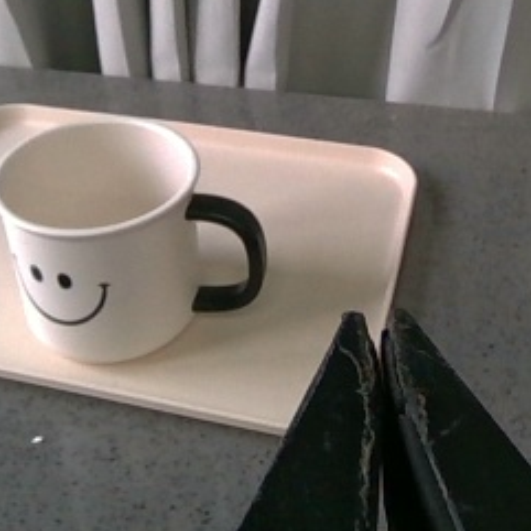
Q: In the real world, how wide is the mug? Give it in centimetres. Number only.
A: 10.4
